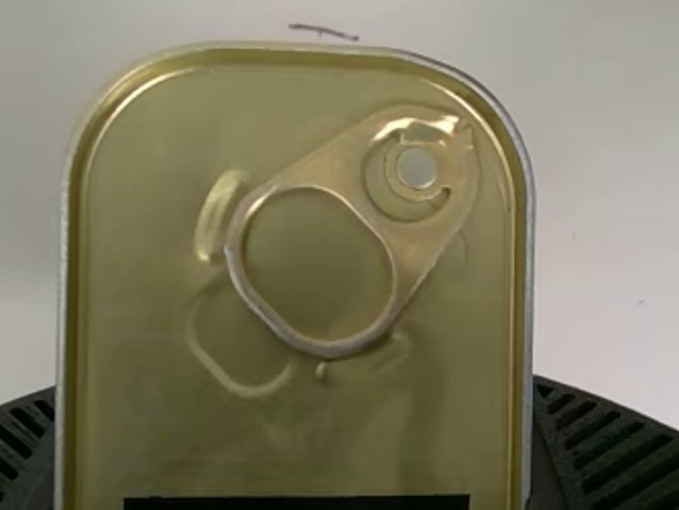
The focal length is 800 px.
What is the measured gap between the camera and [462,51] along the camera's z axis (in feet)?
0.905

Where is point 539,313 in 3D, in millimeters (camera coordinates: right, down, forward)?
(70, 21, 276)

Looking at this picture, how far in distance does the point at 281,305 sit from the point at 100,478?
0.029m

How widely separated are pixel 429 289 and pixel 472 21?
20.3cm

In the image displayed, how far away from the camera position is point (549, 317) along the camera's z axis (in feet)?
0.906

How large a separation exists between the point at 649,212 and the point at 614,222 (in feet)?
0.047

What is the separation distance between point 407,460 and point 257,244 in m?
0.031

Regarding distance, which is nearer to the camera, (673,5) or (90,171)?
(90,171)

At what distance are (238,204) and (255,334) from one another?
0.050ft

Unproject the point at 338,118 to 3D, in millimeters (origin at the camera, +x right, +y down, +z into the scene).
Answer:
(0, -16, 96)

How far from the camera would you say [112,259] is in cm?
9.3

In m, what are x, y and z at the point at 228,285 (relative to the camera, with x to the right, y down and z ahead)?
(-0.013, 0.004, 0.093)

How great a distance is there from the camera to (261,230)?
94 millimetres

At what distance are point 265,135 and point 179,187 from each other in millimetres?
12

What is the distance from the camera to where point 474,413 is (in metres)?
0.094

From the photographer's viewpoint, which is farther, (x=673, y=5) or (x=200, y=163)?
(x=673, y=5)

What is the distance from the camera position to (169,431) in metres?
0.091

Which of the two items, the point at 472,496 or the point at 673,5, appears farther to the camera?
the point at 673,5

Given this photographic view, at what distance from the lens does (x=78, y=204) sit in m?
0.093

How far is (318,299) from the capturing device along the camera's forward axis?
94 mm

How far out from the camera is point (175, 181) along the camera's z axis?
0.094 m
